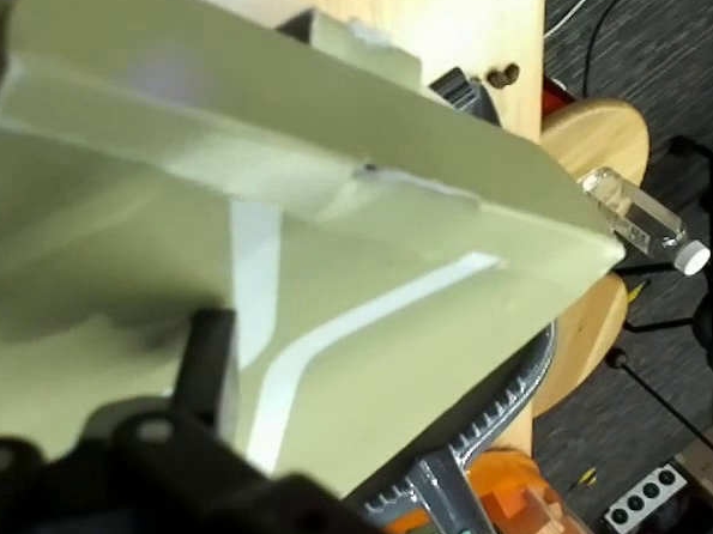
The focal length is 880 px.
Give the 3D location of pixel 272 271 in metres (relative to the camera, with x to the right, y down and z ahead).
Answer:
(-0.014, 0.001, 0.148)

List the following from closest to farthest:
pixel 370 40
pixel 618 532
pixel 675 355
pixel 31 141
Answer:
pixel 31 141
pixel 370 40
pixel 675 355
pixel 618 532

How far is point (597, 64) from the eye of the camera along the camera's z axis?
6.851 feet

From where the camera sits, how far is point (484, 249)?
171mm

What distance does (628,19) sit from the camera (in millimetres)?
2058

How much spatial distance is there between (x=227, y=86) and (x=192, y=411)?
4.6 cm

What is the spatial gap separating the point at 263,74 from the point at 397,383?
9.7 cm

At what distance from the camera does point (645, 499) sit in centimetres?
442.3

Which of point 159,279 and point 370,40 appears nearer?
point 159,279

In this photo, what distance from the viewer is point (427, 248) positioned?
0.163 m

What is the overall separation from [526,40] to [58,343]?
330 millimetres

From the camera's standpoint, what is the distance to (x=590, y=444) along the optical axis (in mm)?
3583

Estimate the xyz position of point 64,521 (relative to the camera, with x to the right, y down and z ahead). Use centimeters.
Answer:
(-3.6, 3.1, 10.6)

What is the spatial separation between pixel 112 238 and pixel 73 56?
3.0cm

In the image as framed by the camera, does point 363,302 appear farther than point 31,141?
Yes

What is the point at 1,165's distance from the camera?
108 millimetres

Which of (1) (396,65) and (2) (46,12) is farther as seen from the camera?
(1) (396,65)

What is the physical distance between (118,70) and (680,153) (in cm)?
262.5

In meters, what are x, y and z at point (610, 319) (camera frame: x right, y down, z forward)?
(0.418, 0.085, 1.472)

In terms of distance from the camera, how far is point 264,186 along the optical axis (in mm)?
129

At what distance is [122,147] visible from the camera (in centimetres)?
11.3

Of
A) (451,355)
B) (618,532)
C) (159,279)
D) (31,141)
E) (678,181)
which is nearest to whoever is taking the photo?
(31,141)

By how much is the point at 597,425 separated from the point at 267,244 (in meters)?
3.524
